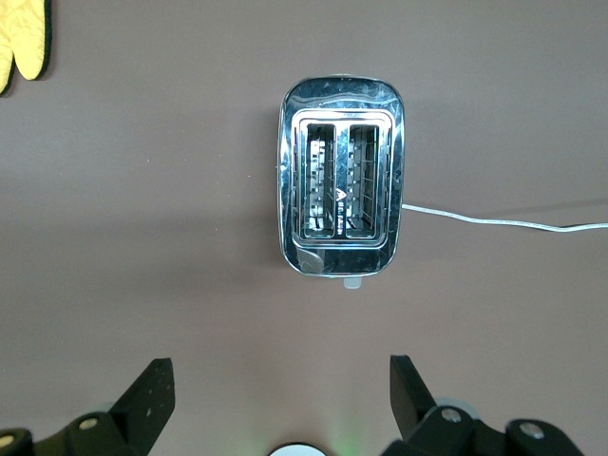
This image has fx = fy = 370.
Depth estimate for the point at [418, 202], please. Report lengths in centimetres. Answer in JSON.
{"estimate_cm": 64.0}
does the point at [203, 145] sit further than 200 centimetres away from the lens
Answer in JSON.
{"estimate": false}
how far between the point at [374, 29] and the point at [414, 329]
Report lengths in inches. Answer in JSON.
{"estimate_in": 20.6}
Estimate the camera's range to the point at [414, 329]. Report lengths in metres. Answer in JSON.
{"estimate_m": 0.683}
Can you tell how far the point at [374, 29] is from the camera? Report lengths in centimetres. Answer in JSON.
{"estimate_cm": 58.9}
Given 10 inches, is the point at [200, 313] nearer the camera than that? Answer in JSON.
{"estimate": false}
